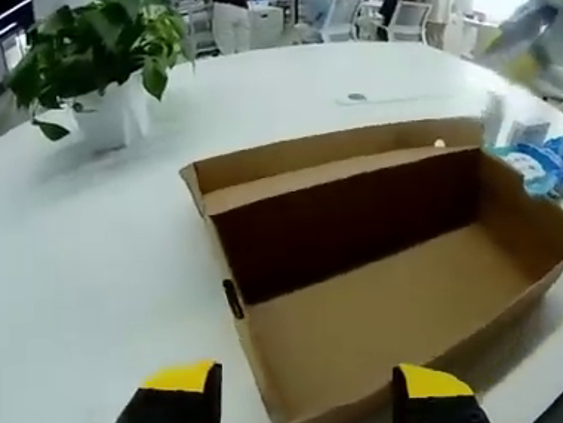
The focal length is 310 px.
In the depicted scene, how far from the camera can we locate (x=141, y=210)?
382 mm

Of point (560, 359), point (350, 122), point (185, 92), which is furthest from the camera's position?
point (185, 92)

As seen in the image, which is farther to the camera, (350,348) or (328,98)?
(328,98)

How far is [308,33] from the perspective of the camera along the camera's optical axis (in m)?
2.546

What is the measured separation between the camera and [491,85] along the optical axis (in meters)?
0.738

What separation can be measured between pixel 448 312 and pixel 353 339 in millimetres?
91

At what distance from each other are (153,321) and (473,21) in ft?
16.188

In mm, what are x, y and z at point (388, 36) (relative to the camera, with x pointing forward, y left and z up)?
(2585, -1011, 1729)

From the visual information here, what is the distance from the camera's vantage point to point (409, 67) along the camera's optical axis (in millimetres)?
812

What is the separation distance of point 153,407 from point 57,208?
468 mm

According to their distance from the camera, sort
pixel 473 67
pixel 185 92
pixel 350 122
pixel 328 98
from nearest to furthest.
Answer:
1. pixel 350 122
2. pixel 328 98
3. pixel 185 92
4. pixel 473 67

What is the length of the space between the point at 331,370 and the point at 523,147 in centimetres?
44.6

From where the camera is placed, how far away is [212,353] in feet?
0.769

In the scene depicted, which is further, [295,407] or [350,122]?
[350,122]

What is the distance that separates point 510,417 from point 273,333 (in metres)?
0.215

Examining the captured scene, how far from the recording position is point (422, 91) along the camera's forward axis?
2.146 feet

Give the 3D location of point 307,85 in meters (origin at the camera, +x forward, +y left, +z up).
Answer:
(0.681, -0.056, 0.292)

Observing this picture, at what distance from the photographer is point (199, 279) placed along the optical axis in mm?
294

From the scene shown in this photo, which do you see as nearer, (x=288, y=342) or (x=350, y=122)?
(x=288, y=342)

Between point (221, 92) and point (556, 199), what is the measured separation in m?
0.707

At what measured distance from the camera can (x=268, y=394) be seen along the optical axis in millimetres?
135

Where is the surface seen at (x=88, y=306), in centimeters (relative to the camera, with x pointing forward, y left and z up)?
(27.2, 20.6, -9.6)

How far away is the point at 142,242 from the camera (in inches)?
13.26
